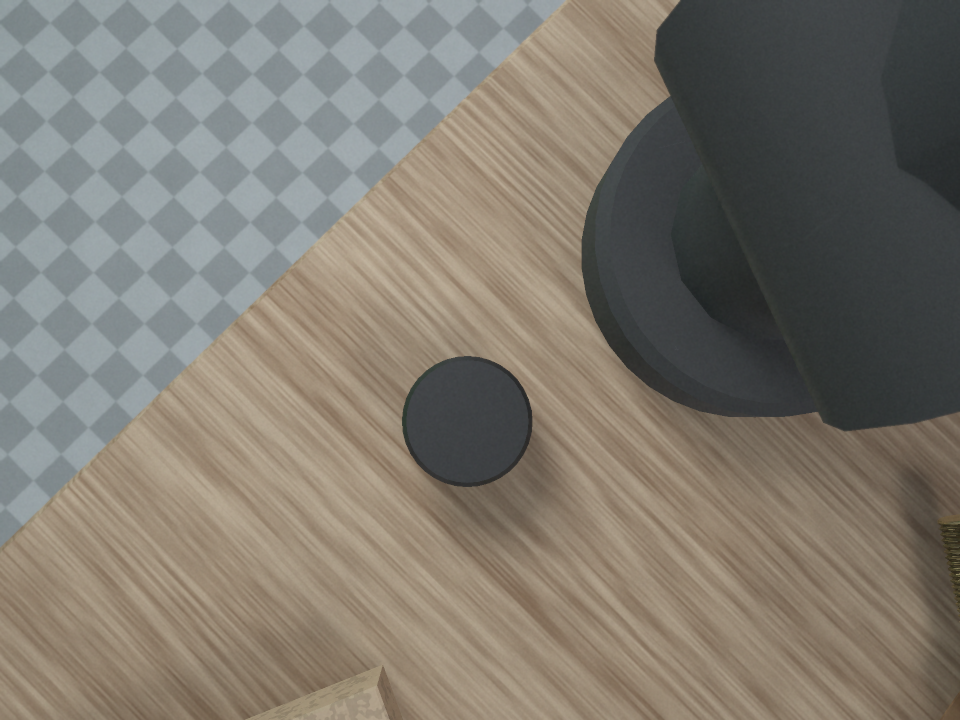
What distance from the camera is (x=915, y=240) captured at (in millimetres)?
138

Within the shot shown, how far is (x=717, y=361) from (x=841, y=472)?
7.3 centimetres

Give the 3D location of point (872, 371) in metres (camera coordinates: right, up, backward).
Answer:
(0.072, -0.002, -0.150)

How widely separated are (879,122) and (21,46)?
1.01 metres

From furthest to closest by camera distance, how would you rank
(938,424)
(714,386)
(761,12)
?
(938,424), (714,386), (761,12)

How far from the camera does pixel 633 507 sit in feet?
0.91

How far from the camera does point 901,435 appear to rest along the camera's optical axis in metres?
0.28

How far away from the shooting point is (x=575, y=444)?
0.913 ft

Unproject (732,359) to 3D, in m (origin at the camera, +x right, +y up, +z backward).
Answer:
(0.076, 0.000, -0.247)

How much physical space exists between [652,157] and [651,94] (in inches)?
1.96

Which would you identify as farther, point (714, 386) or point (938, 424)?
point (938, 424)

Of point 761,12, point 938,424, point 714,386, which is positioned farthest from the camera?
point 938,424

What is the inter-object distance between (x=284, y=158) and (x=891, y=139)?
84.3cm

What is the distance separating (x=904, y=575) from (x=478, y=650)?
0.482ft

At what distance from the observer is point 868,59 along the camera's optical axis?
0.14 m

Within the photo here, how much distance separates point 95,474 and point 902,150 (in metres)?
0.25

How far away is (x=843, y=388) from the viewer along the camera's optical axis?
159 millimetres

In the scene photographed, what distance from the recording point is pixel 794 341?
0.568 feet

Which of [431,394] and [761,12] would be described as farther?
[431,394]

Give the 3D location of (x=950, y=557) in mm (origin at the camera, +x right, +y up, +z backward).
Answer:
(154, -65, -267)

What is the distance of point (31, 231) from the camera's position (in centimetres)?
89.1

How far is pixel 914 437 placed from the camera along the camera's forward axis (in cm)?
28.2
